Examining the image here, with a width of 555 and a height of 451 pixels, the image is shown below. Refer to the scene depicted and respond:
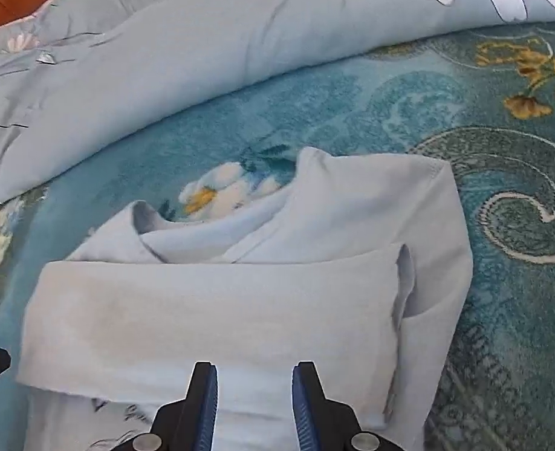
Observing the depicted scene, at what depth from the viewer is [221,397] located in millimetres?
165

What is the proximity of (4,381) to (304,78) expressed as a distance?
447mm

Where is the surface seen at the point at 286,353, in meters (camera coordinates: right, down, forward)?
(0.004, 0.058, 0.162)

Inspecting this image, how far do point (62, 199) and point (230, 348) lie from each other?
39.7cm

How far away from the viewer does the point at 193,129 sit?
0.361 meters

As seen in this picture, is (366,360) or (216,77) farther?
(216,77)

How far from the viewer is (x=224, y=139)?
321 mm

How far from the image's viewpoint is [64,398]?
232 millimetres

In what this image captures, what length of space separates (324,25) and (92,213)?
1.010 feet

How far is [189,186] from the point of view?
1.020ft

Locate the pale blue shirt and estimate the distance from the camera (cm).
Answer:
[253, 298], 19.3 cm

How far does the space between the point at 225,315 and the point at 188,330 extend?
24 mm

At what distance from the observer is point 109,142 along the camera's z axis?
0.442 m

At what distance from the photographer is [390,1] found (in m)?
0.255

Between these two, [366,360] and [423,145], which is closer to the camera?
[366,360]

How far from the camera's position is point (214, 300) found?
20.4 cm

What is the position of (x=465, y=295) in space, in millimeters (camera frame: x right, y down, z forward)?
(84, 29, 149)

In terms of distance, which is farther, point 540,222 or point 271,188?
point 271,188
